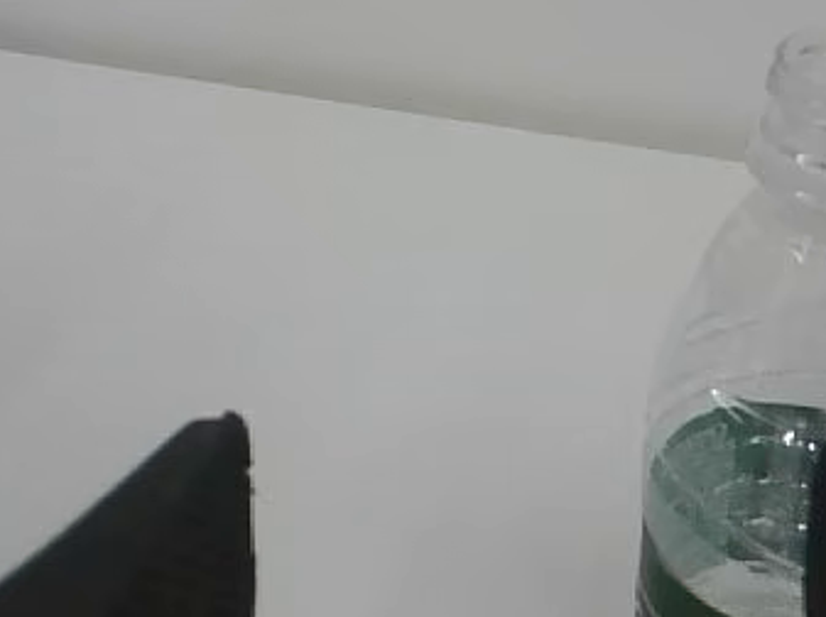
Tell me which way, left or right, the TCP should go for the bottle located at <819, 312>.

The bottle located at <819, 312>? right.

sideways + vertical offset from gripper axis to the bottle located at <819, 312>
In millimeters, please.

You'd move 50 mm right and 25 mm down.

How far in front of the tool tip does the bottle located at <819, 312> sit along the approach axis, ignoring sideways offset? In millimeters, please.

The bottle located at <819, 312>: 73 mm.

